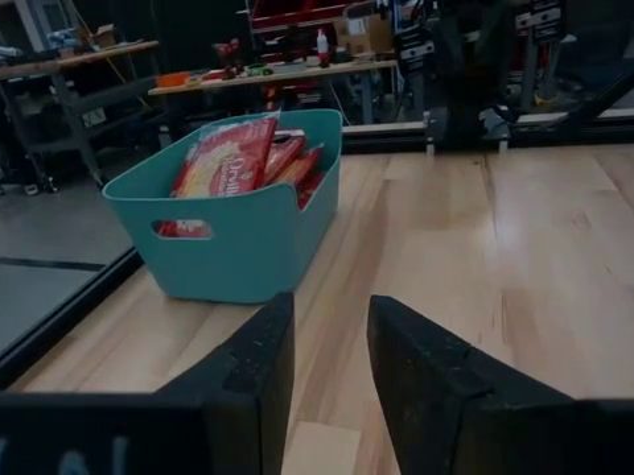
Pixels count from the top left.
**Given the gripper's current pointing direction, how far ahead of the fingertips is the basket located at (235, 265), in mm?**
About 249 mm.

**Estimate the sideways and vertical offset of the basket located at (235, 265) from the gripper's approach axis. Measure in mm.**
Move 66 mm left and 93 mm down.

